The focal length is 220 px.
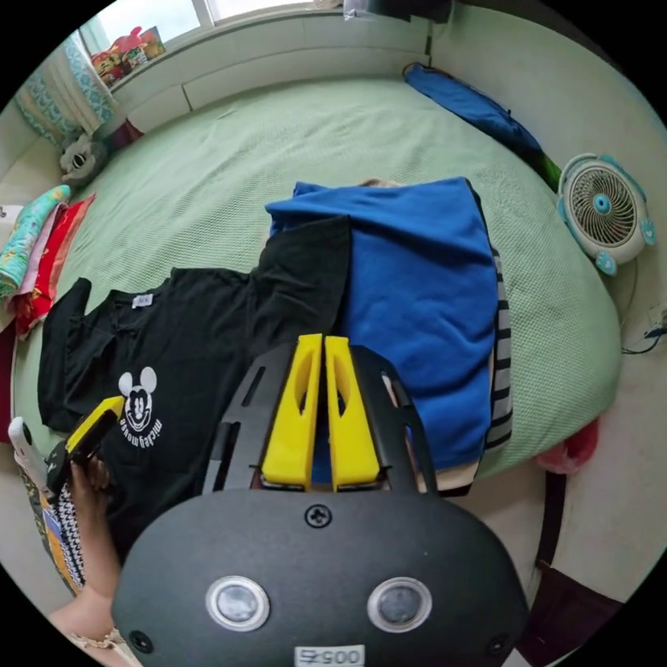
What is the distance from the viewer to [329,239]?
0.710 feet

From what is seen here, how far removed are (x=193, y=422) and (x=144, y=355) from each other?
18.0 cm

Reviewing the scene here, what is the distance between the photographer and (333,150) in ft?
1.532

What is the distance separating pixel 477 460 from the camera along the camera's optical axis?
19.8 cm

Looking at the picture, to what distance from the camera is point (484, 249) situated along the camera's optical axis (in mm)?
192

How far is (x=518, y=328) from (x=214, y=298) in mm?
532

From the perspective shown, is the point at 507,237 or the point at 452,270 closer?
the point at 452,270

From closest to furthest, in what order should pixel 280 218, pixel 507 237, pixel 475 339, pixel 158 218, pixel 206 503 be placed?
pixel 206 503 → pixel 475 339 → pixel 280 218 → pixel 507 237 → pixel 158 218

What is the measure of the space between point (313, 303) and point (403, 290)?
8.6cm

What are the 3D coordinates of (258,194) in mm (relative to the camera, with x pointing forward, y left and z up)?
(427, 163, 307)

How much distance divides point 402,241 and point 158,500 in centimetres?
57.7

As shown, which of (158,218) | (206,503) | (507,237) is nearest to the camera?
(206,503)

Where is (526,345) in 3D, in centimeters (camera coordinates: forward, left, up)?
(30.3, -33.4, -1.5)

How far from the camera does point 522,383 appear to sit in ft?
0.943

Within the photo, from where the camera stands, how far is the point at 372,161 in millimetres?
443

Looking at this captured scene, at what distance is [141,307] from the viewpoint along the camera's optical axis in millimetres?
375

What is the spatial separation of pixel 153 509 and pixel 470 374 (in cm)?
58.6

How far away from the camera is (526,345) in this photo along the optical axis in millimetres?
303

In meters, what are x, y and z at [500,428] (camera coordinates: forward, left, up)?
(0.239, -0.229, -0.126)

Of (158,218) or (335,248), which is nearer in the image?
(335,248)

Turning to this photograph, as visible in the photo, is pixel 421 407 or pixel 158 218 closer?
pixel 421 407

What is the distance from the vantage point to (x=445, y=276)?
0.202 metres

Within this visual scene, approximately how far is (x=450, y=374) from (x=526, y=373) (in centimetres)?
23.9
